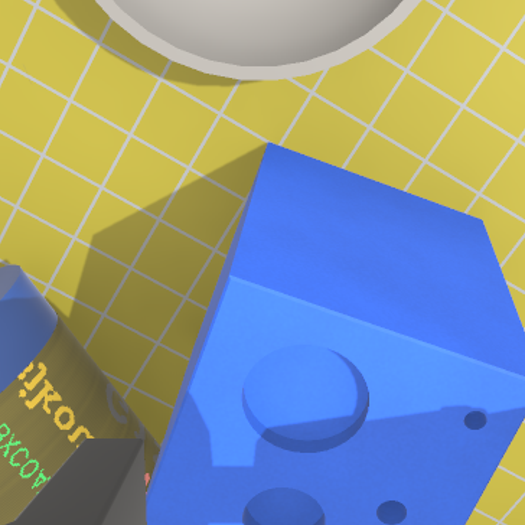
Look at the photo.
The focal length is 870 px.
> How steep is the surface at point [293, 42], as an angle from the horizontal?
59 deg
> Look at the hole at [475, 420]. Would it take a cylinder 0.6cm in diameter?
no
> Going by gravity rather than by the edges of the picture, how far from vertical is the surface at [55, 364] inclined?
7 deg
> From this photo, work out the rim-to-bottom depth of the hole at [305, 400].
0.4cm
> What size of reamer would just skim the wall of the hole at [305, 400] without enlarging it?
2.3cm
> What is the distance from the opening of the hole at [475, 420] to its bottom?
0.5cm
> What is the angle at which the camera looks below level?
65 deg
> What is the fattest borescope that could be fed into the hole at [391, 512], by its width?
0.6cm
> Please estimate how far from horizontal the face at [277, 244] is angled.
90 deg
